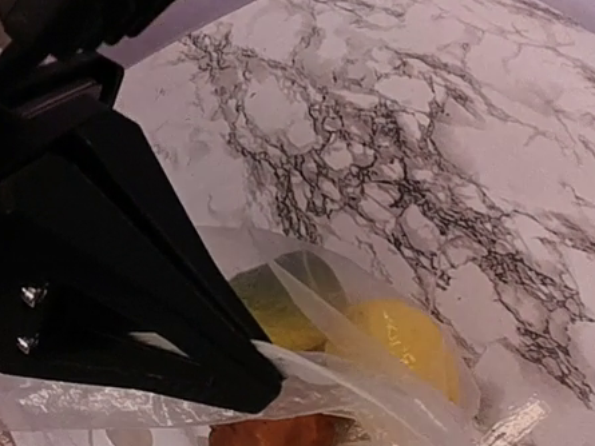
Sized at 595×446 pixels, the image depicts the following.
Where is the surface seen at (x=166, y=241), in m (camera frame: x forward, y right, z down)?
(0.099, -0.029, 0.004)

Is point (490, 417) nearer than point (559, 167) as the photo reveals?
Yes

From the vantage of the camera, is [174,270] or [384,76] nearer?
[174,270]

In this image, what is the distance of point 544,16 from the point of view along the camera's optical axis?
17.10 inches

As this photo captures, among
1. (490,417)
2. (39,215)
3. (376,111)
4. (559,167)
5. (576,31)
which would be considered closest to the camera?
(39,215)

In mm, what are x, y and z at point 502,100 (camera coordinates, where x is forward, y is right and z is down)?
(371, 180, -109)

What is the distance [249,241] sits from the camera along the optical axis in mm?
335

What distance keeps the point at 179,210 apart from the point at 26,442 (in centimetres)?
28.8

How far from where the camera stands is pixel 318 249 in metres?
0.321

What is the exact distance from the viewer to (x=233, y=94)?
437 mm

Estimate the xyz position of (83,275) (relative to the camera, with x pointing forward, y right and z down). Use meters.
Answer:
(0.084, -0.042, 0.010)

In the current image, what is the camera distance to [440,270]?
0.295m

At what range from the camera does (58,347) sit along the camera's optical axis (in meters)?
0.105

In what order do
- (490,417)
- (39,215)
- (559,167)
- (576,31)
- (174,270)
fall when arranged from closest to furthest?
(39,215) → (174,270) → (490,417) → (559,167) → (576,31)

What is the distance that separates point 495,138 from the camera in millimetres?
348

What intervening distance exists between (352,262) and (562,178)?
0.179 meters

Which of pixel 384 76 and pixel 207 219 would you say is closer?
pixel 207 219

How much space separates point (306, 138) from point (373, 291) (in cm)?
15.1

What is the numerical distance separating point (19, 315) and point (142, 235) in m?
0.037

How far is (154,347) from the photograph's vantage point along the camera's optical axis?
11.4 cm

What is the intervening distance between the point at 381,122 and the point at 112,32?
1.066 ft

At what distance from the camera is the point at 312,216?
0.338m

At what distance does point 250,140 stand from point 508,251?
0.751 feet
